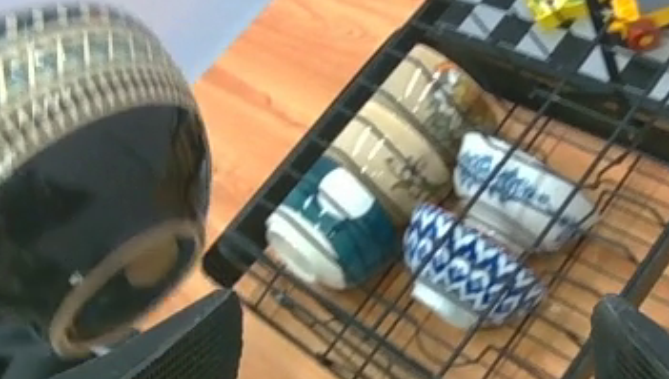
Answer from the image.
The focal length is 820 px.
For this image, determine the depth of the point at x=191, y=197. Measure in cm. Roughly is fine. roughly 25cm
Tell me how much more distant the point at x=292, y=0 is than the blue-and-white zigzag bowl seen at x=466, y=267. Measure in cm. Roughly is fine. roughly 43cm
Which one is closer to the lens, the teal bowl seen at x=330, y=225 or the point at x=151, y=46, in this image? the point at x=151, y=46
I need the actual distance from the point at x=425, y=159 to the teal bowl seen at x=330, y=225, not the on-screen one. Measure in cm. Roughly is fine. roughly 9cm
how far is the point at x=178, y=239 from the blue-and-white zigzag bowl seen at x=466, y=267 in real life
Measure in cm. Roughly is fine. roughly 33cm
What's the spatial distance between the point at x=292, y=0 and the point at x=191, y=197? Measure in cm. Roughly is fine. roughly 76cm
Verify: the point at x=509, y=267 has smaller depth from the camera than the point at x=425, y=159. yes
